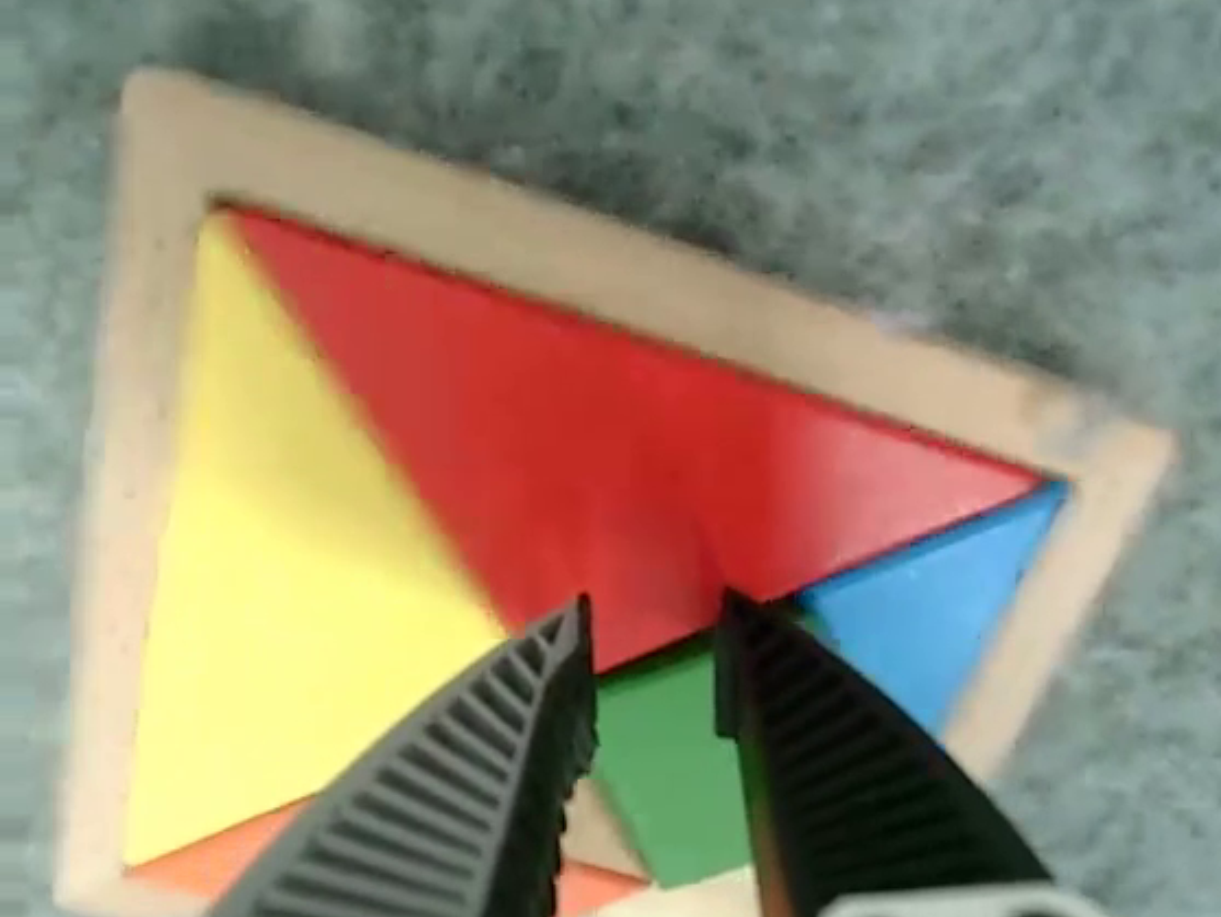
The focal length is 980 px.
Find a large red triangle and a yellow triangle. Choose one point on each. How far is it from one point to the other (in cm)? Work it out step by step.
Large red triangle: pixel (609, 465), depth ≈ 12.0 cm
Yellow triangle: pixel (314, 609), depth ≈ 12.9 cm
Offset in the image plane ≈ 4.3 cm
Depth offset = 12.9 - 12.0 = 0.9 cm
Distance = √(offset in the image plane² + depth offset²) = √(4.3² + 0.9²) = 4.4 cm
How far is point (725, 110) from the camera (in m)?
0.112
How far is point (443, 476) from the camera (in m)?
0.121
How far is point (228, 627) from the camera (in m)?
0.130
